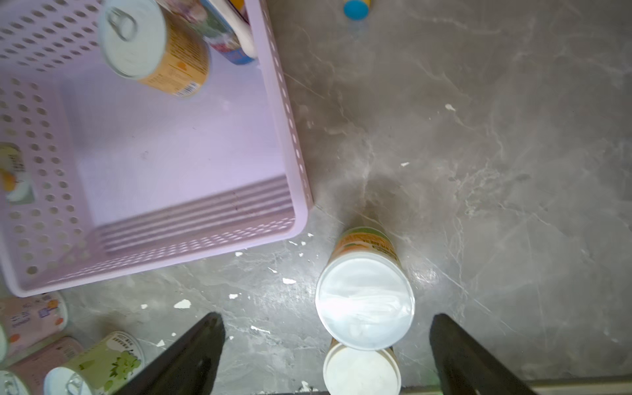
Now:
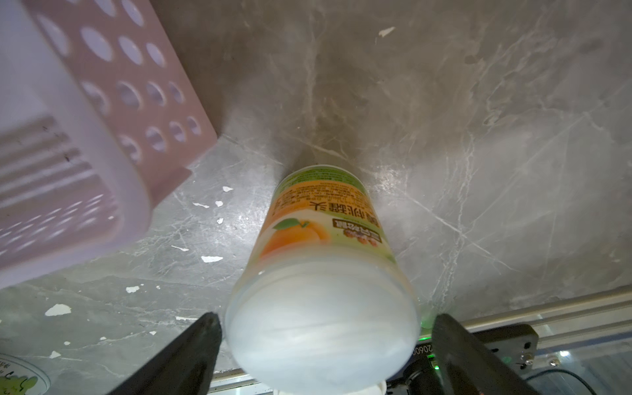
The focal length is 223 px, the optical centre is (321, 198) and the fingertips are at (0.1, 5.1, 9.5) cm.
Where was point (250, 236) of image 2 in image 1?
[316, 267]
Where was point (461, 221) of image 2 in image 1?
[462, 279]
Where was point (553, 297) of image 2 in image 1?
[565, 372]
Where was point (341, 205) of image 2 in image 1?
[377, 243]
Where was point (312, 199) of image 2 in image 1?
[362, 238]
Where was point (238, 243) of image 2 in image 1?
[308, 272]
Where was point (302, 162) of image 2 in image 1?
[355, 224]
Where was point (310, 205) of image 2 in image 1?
[361, 240]
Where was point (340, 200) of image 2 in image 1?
[376, 241]
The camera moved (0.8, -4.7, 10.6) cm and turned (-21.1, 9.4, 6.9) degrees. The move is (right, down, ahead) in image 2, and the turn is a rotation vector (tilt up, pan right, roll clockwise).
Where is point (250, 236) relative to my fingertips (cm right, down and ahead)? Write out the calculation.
Match in image 1: (316, 267)
Lens distortion: small
Without the rotation = (316, 267) rotated by (21.1, -9.4, -6.9) degrees = (283, 185)
Shift in y = 185 - 236 = -51 px
Pixels from centre = 185 - 198 = -13 px
Depth = (focal length * move down - pixels from centre * move ahead) / shift = (223 * (-4.7) - (-13) * 10.6) / (-51) = (-1048.1 - (-137.8)) / (-51) = -910.3 / (-51) = 17.8 cm
Right of the camera: about -5.8 cm
Down from the camera: about 2.9 cm
From the fingertips = (right, down, depth) - fingertips = (-5.8, 2.9, 17.8) - (0.1, 5.1, 9.5) = (-5.9, -2.2, 8.3) cm
Would closing now pinch that exact spot? no
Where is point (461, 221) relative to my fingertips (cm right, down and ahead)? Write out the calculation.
Match in image 1: (462, 279)
Lens distortion: small
Without the rotation = (462, 279) rotated by (21.1, -9.4, -6.9) degrees = (413, 178)
Shift in x = 413 - 461 = -48 px
Pixels from centre = 413 - 321 = 92 px
Depth = (focal length * move right - pixels from centre * move ahead) / shift = (223 * 0.8 - 92 * 10.6) / (-48) = (178.4 - 975.2) / (-48) = -796.8 / (-48) = 16.6 cm
Right of the camera = (x - centre x) * depth / focal length = (461 - 321) * 16.6 / 223 = 10.4 cm
Down from the camera = (y - centre y) * depth / focal length = (221 - 198) * 16.6 / 223 = 1.7 cm
From the fingertips = (right, down, depth) - fingertips = (10.4, 1.7, 16.6) - (0.1, 5.1, 9.5) = (10.3, -3.4, 7.1) cm
Would closing now pinch that exact spot? no
